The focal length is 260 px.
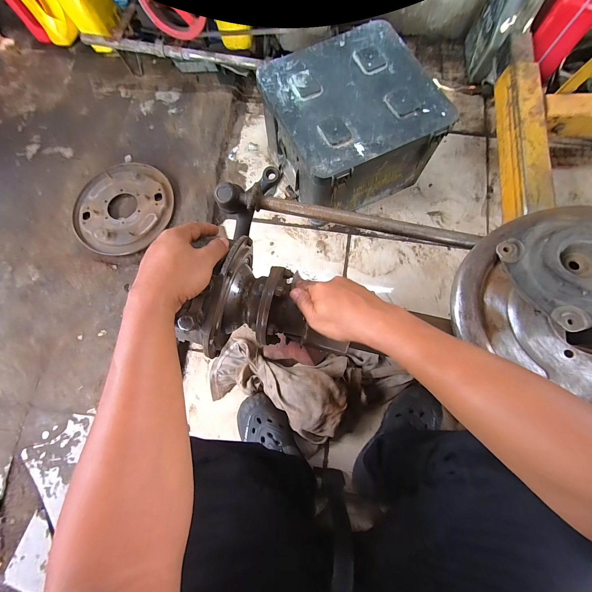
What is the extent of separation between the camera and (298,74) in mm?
599

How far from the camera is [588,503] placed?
0.176 m

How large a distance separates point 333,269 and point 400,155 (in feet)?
1.051

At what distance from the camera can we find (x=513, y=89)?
2.119ft

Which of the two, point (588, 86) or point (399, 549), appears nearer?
point (399, 549)

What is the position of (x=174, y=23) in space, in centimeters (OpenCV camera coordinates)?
(-32.8, -73.4, 68.8)

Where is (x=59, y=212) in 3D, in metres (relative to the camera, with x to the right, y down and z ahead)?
(-0.700, -0.247, 0.754)

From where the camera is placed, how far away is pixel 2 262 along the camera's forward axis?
72.8 centimetres

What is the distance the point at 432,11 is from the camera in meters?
0.806

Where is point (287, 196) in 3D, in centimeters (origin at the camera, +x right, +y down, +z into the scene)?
(-2.5, -30.3, 78.3)

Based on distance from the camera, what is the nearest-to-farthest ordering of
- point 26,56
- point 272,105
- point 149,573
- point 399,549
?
point 149,573, point 399,549, point 272,105, point 26,56

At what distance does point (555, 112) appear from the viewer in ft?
2.074

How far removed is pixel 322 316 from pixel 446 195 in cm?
71.8

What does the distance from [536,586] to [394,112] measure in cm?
76.3

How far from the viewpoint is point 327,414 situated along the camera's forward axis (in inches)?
21.93

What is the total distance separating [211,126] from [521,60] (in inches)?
33.70

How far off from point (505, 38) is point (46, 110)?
54.17 inches

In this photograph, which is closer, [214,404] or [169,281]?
[169,281]

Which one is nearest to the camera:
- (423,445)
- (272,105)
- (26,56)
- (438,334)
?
(438,334)

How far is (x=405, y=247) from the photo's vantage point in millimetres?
746

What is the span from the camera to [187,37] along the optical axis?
0.707 m

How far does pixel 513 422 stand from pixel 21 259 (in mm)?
1114

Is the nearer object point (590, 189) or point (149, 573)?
point (149, 573)
